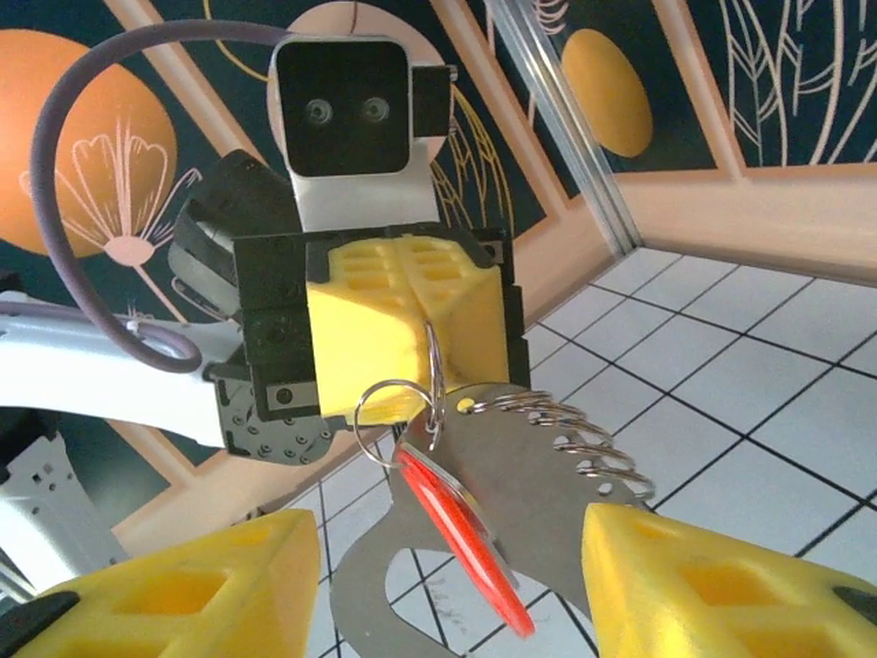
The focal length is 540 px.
- How would you describe where the red-headed key at pixel <466, 535> is, relative to the fingers, on all three gripper axes? Tell me briefly.
- Approximately 0.2 inches right, 0.7 inches down and 0.7 inches forward.
